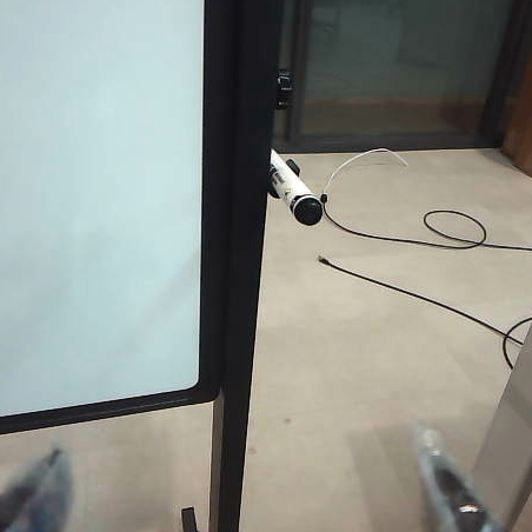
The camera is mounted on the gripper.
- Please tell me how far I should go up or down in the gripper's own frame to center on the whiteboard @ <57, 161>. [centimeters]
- Down: 2.5 cm
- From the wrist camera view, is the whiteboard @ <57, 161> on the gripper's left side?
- Yes
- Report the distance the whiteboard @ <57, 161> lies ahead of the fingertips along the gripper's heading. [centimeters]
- Approx. 19.5 cm
